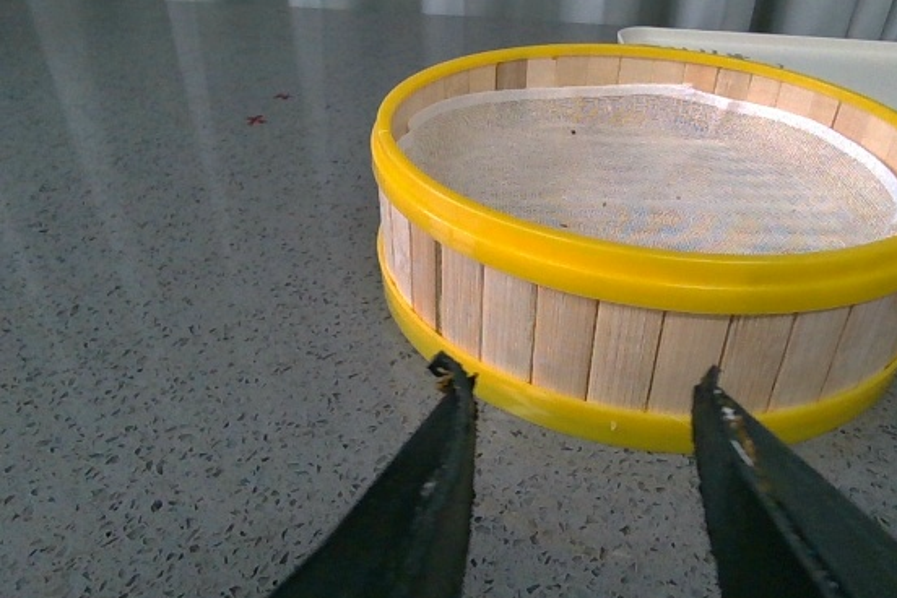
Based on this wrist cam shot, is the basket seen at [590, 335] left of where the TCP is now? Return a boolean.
false
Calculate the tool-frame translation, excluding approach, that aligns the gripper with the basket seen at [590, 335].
1.1 centimeters to the right; 3.7 centimeters down
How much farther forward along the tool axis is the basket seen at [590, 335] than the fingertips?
6.9 centimeters
